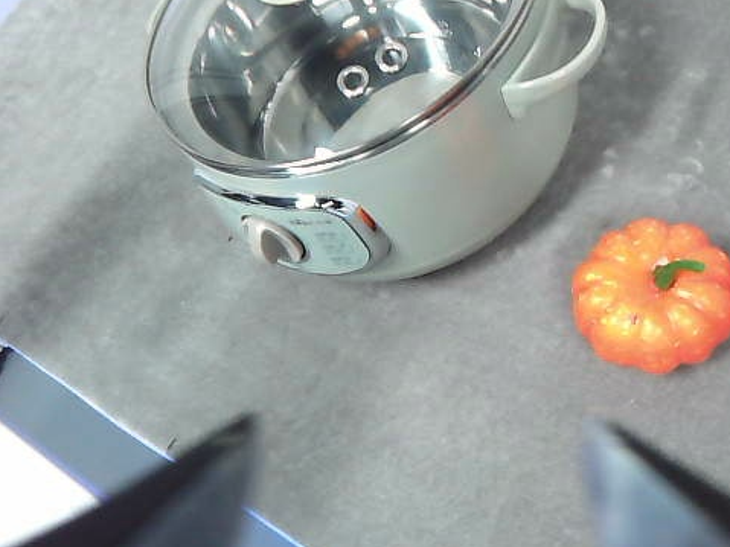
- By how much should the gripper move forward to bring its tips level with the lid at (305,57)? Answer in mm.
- 411 mm ahead.
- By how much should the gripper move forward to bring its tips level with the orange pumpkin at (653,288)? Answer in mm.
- 215 mm ahead.
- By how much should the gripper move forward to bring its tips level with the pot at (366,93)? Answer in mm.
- 411 mm ahead.
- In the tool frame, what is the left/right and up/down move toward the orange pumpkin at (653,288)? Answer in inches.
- It's 4.7 in to the right and 2.0 in down in the gripper's frame.
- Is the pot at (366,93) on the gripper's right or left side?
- Should be left.
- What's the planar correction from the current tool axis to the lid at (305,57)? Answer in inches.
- In gripper coordinates, pointing the fingers straight at the lid at (305,57) calls for a shift of 3.3 in to the left and 2.2 in up.
